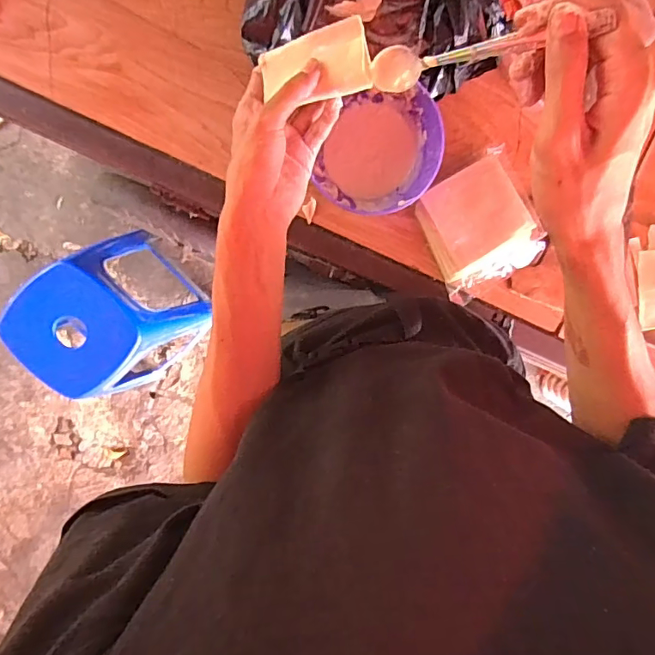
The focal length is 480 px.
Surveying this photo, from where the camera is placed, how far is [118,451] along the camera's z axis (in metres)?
1.550

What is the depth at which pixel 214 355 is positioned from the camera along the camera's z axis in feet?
1.324

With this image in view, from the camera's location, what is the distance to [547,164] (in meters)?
0.276

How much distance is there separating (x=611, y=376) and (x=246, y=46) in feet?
1.590

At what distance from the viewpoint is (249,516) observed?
277 mm

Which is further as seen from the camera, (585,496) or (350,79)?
(350,79)

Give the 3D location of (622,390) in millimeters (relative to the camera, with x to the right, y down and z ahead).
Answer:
(220, 47, 342)

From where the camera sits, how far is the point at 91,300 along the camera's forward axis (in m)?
1.037

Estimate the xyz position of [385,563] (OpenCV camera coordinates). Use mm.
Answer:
(29, 116, 226)

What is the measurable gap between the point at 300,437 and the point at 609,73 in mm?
287

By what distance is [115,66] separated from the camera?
0.598 metres

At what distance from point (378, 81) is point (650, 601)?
37.3 cm

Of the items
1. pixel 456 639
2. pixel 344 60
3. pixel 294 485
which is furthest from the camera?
pixel 344 60

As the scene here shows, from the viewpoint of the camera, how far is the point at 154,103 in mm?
598

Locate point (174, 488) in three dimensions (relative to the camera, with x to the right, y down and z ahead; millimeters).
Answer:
(-119, 128, 378)

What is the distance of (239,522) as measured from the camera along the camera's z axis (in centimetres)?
27.5

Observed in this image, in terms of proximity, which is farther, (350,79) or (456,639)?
(350,79)

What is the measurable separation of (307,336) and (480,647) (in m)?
0.346

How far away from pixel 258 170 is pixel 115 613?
0.312 metres

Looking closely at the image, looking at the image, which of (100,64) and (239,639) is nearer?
(239,639)

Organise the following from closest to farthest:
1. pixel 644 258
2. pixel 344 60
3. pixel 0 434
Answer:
1. pixel 344 60
2. pixel 644 258
3. pixel 0 434

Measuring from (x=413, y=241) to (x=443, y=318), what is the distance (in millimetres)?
160

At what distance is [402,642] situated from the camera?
0.619 ft
